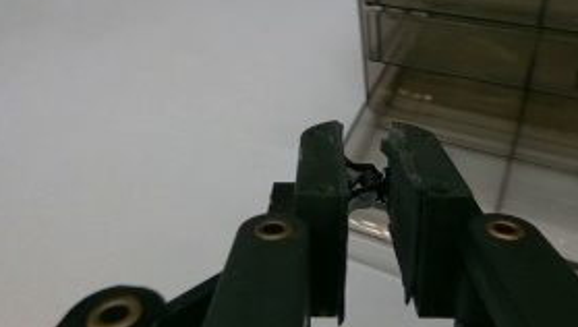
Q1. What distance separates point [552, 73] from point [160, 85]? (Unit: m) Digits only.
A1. 0.243

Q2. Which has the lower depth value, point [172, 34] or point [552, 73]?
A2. point [552, 73]

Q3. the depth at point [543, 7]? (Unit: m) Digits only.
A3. 0.169

